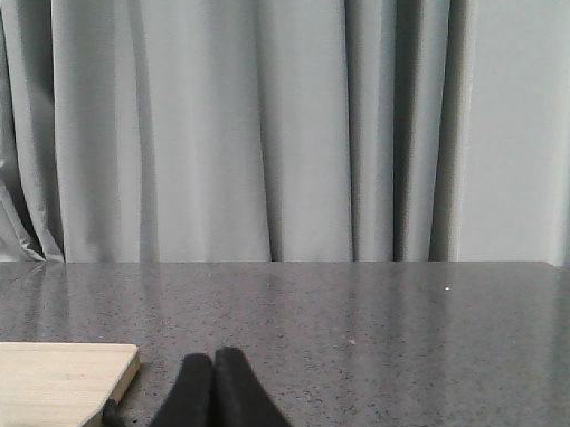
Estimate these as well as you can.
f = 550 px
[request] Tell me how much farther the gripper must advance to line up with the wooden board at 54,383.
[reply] 220 millimetres
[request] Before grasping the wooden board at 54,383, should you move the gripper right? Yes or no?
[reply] No
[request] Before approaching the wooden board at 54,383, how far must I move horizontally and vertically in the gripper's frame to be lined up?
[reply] Left by 108 millimetres, down by 150 millimetres
